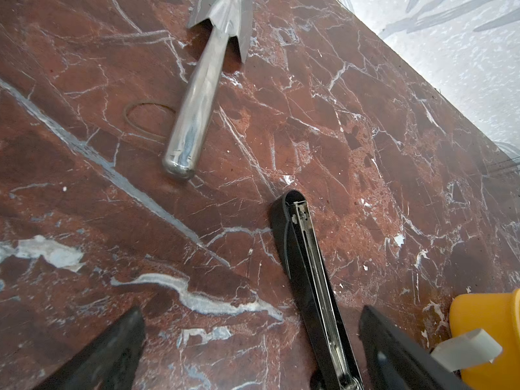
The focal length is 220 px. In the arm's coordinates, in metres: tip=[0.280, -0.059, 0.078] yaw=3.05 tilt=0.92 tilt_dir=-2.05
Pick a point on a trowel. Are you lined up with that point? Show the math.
Trowel: pixel (229, 14)
Spot straight below the gripper: (204, 306)
Gap right in the picture ≈ -0.001 m
Gap up in the picture ≈ 0.239 m
Picture right, in the arm's axes = (cos(yaw), sin(yaw)) = (cos(3.05), sin(3.05)) = (-0.996, 0.091)
Picture up, in the arm's axes = (-sin(yaw), cos(yaw)) = (-0.091, -0.996)
Move = gap right · picture right + gap up · picture up = -0.001 · (-0.996, 0.091) + 0.239 · (-0.091, -0.996) = (-0.021, -0.238) m
New position = tip + move = (0.280, -0.059) + (-0.021, -0.238) = (0.259, -0.297) m
Length of the move = √((-0.021)² + (-0.238)²) = 0.239 m
Lined up (within 0.02 m)? 0.239 ≥ 0.02, so no
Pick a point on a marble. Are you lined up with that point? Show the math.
Marble: pixel (75, 236)
Spot straight below the gripper: (204, 306)
Gap right in the picture ≈ -0.082 m
Gap up in the picture ≈ 0.040 m
Picture right, in the arm's axes = (cos(yaw), sin(yaw)) = (cos(3.05), sin(3.05)) = (-0.996, 0.091)
Picture up, in the arm's axes = (-sin(yaw), cos(yaw)) = (-0.091, -0.996)
Move = gap right · picture right + gap up · picture up = -0.082 · (-0.996, 0.091) + 0.040 · (-0.091, -0.996) = (0.078, -0.047) m
New position = tip + move = (0.280, -0.059) + (0.078, -0.047) = (0.358, -0.106) m
Length of the move = √(0.078² + (-0.047)²) = 0.091 m
Lined up (within 0.02 m)? 0.091 ≥ 0.02, so no
